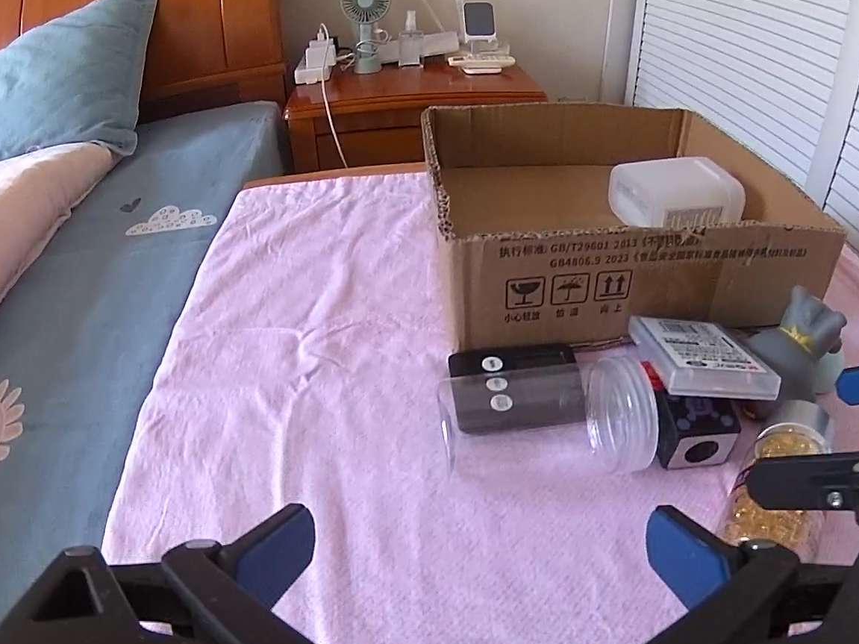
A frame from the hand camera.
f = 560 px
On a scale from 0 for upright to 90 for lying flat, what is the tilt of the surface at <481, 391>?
86°
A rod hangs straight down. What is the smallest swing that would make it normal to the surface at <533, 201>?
2°
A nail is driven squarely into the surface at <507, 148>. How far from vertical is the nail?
85°
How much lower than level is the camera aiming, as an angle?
39°
